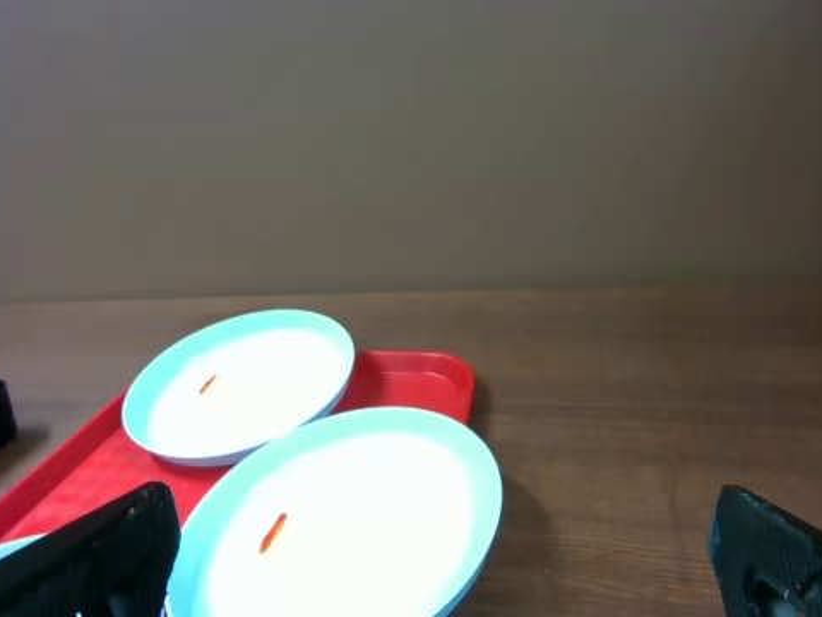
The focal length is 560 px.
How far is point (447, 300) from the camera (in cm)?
61.3
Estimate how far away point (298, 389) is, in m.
0.458
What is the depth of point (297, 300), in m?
0.651
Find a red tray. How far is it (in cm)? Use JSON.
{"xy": [96, 468], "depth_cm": 40.4}
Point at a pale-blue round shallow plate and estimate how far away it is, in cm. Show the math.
Location: (196, 451)
Opposite edges: (132, 440), (345, 329)
Size in pixels = √((345 - 132)² + (440 - 329)²) = 240 px
Actual size ≈ 18.2 cm
Distance from the camera = focal length · actual size / size in pixels = 560 · 18.2 / 240 = 42.5 cm
